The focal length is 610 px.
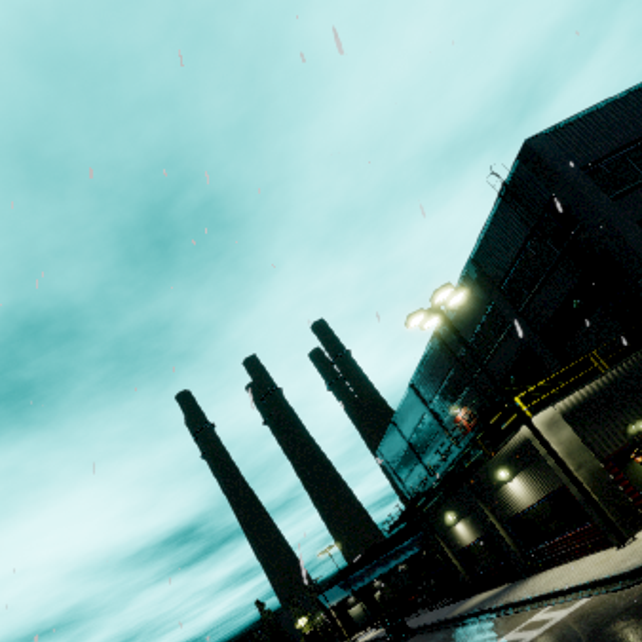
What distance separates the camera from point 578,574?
1861cm

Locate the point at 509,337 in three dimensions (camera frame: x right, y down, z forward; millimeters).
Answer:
(10370, 1257, 35102)

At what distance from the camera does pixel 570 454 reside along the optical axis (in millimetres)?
20835

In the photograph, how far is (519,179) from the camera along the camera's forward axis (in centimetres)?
2976

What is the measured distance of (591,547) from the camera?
21808 millimetres

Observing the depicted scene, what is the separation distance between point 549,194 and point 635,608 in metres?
20.0

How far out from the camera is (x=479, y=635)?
20.4m

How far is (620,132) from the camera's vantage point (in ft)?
95.6

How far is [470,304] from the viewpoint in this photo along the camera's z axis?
122 feet

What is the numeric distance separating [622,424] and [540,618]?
798 cm

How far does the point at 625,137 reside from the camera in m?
29.0

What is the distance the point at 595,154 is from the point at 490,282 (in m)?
8.10

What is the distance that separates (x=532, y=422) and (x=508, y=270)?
1397cm

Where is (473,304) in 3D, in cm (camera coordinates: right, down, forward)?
(874, -55, 3687)

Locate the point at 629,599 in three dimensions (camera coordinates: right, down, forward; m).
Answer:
(6.80, 6.22, 13.17)

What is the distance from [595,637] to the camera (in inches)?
463
